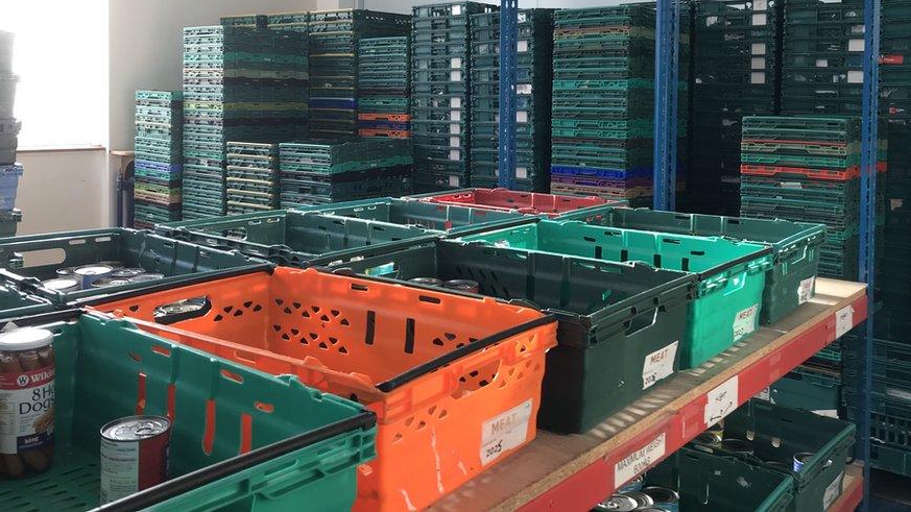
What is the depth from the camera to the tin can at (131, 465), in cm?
145.8
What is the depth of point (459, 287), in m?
2.671
